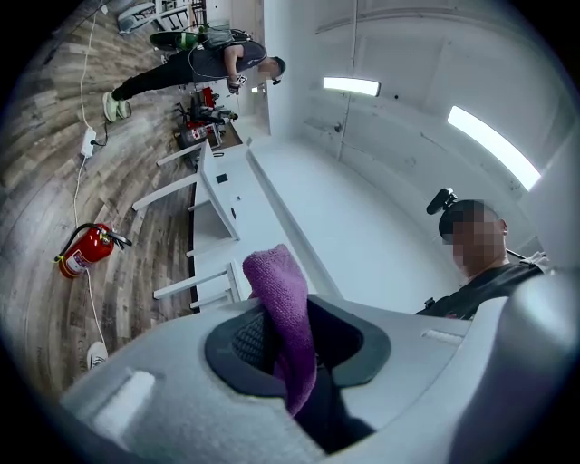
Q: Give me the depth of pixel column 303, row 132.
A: 337.8 cm
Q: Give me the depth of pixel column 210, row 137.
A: 380.5 cm
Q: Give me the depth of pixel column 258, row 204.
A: 205.1 cm
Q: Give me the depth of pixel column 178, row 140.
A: 191.5 cm
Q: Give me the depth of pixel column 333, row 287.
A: 127.1 cm
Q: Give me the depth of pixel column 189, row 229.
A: 177.0 cm
